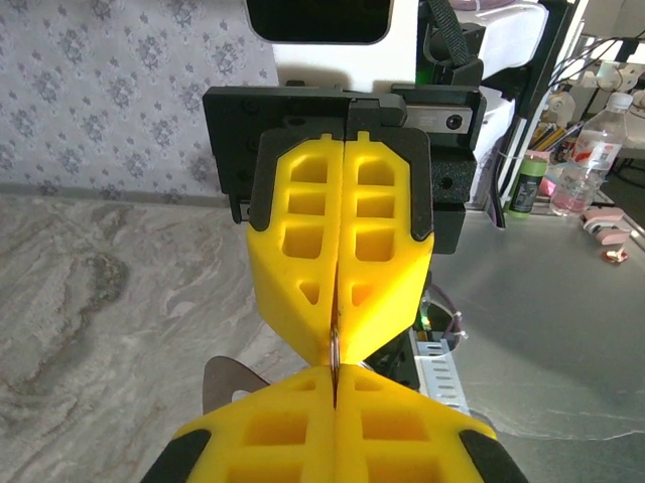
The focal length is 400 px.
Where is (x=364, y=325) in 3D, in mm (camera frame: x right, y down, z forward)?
(9, 20, 94)

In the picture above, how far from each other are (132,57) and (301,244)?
0.65 m

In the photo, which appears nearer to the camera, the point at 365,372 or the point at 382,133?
the point at 365,372

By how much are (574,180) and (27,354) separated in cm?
87.9

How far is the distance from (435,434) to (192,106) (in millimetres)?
689

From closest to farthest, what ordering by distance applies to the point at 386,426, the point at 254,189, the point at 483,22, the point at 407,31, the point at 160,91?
the point at 386,426 → the point at 254,189 → the point at 407,31 → the point at 483,22 → the point at 160,91

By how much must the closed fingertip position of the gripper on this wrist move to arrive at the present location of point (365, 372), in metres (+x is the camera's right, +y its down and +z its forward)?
(0.007, -0.007, -0.008)

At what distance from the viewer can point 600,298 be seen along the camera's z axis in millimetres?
576

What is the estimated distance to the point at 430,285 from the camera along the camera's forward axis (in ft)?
1.83

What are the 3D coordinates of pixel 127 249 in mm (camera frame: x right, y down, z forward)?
(-292, 10, 575)

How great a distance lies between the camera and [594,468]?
37.8 centimetres

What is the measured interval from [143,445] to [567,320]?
0.53 m

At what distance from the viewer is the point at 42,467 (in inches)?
13.28

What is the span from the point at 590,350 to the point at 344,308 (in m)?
0.53

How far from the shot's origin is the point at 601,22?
3169 mm

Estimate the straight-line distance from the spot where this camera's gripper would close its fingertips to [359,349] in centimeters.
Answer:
1.2

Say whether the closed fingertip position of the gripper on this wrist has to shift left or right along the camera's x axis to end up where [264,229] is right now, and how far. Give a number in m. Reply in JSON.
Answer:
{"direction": "left", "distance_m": 0.018}

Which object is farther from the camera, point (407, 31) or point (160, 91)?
point (160, 91)

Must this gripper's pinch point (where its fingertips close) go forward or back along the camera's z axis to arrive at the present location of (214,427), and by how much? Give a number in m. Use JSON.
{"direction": "back", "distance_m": 0.028}

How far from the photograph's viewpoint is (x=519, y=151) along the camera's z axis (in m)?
0.67

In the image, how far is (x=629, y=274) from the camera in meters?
0.63

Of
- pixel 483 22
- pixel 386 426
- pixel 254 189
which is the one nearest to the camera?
pixel 386 426

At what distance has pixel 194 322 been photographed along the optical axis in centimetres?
47.7

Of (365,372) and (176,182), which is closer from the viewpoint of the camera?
(365,372)

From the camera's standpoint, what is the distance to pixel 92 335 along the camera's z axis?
0.45 m

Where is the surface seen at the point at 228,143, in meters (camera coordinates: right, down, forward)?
(-0.036, -0.036, 0.145)

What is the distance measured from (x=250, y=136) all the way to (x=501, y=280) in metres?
0.54
